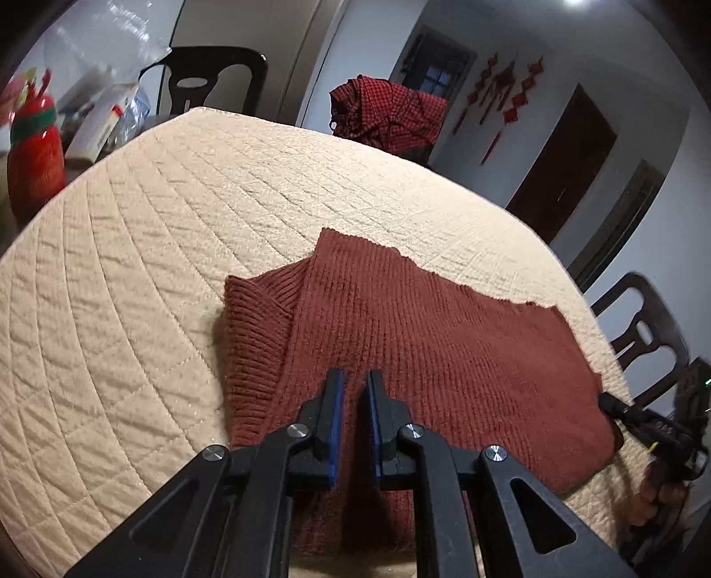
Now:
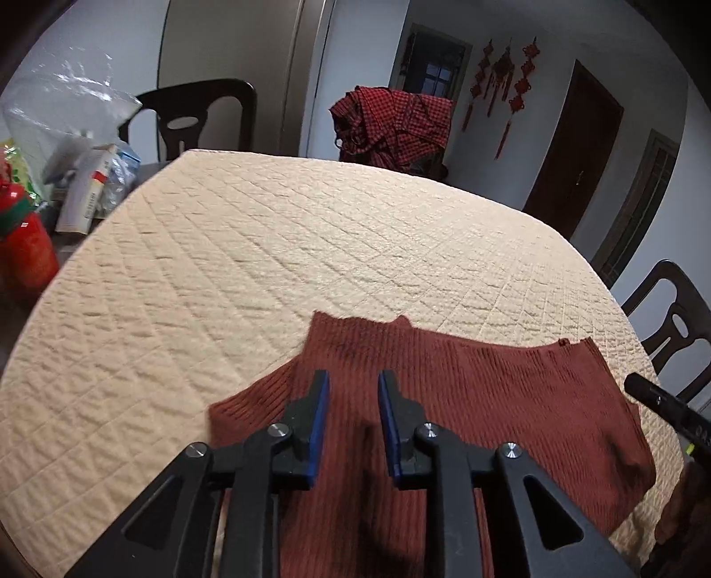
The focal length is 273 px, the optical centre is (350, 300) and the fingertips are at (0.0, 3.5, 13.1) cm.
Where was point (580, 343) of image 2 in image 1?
[546, 308]
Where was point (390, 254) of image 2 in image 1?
[381, 209]
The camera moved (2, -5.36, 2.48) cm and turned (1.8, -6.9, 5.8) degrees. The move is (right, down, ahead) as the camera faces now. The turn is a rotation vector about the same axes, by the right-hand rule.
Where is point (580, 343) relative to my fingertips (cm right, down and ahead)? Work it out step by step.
Match in image 1: (546, 308)
Lens distortion: too large to triangulate
Depth by eye ≈ 20.9 cm
Right of the camera ≈ 24.3 cm
Down from the camera ≈ 4.6 cm
From the fingertips = (right, down, depth) - fingertips = (24.3, 4.6, 20.9) - (0.0, 3.5, 13.1) = (24.3, 1.1, 7.8) cm
Between the fingers? no
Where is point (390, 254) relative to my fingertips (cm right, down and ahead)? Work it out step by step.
Match in image 1: (381, 209)
Lens distortion: too large to triangulate
Depth by eye ≈ 27.4 cm
Right of the camera = (x - centre x) * depth / focal length = (390 - 350) * 27.4 / 273 = 4.0 cm
Down from the camera = (y - centre y) * depth / focal length = (254 - 300) * 27.4 / 273 = -4.6 cm
From the fingertips = (right, down, depth) - fingertips = (4.0, -4.6, 27.4) - (0.0, 3.5, 13.1) = (4.0, -8.1, 14.3) cm
Between the fingers? no
